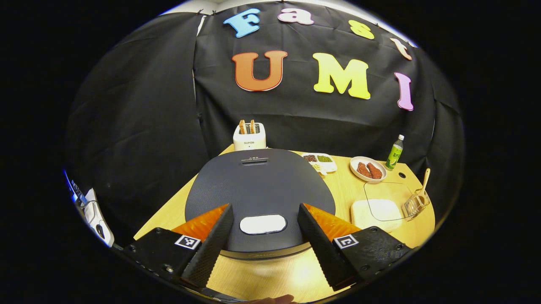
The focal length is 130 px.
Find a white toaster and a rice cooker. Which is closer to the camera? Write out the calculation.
White toaster: at (249, 137), depth ≈ 49.7 cm
Rice cooker: at (260, 198), depth ≈ 16.4 cm
Comparison: 16.4 < 49.7
Closer: rice cooker
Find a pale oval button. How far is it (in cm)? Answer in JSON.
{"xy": [262, 224], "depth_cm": 12.8}
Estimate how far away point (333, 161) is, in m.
0.606
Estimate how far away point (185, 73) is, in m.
0.587
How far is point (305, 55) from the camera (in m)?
0.558
